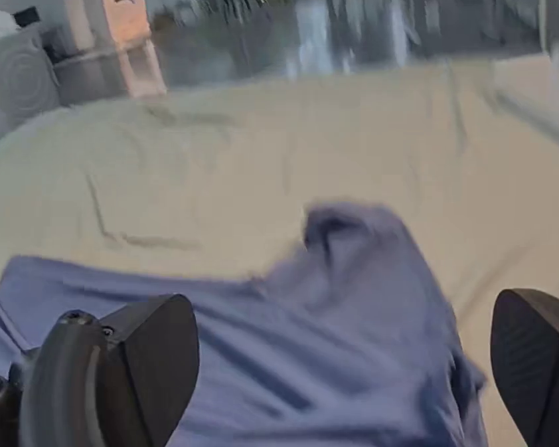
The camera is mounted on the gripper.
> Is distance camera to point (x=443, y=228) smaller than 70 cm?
Yes.
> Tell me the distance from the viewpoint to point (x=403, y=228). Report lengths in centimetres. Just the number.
47.2
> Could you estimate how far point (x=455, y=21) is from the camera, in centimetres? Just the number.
349.4
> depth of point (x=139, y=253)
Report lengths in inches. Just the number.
21.3
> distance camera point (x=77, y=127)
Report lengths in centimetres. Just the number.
109.4
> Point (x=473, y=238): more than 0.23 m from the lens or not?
Yes.
